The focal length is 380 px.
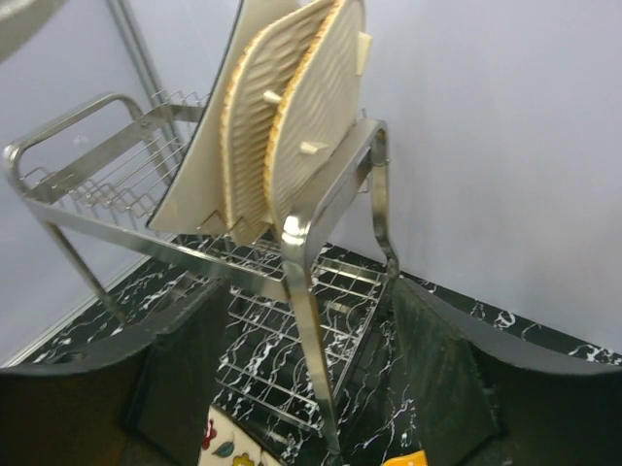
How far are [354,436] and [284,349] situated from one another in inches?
7.28

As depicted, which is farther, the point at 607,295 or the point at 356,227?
the point at 356,227

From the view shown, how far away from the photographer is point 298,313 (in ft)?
1.054

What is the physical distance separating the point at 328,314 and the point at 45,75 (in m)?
0.665

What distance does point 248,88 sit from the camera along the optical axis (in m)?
0.244

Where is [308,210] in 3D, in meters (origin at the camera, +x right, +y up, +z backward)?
(-0.005, 0.020, -0.277)

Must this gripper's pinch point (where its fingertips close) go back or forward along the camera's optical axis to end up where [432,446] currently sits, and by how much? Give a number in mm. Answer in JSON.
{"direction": "back", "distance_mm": 42}

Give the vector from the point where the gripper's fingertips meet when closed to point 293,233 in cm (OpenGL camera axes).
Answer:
(-1.4, 2.2, -12.3)

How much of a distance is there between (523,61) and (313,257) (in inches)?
12.87

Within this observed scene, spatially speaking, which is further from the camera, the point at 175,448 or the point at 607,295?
the point at 607,295

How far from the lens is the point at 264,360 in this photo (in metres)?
0.654

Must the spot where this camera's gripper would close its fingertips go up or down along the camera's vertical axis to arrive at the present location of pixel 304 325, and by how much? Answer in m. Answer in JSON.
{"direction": "down", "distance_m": 0.058}

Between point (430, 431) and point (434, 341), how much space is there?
0.092ft

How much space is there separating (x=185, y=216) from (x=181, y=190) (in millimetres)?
24

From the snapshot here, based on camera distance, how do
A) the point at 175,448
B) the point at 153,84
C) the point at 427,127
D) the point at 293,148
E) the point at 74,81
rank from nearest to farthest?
the point at 175,448 → the point at 293,148 → the point at 427,127 → the point at 74,81 → the point at 153,84

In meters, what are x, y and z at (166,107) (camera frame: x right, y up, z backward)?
(-0.230, 0.202, -0.587)

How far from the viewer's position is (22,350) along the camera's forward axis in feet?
2.405

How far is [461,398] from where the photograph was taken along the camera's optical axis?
8.7 centimetres

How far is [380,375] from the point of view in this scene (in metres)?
0.610

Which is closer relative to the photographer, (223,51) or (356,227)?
(223,51)

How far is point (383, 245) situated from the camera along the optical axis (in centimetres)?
52.8

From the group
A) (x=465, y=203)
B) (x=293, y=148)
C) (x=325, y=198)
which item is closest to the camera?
(x=293, y=148)

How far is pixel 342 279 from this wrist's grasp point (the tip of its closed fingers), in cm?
62.1

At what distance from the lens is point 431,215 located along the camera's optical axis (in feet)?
2.058

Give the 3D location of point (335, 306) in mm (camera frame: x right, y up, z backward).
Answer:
(39, -130, -717)

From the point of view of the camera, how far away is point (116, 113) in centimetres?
79.2

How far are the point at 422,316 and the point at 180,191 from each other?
217 mm
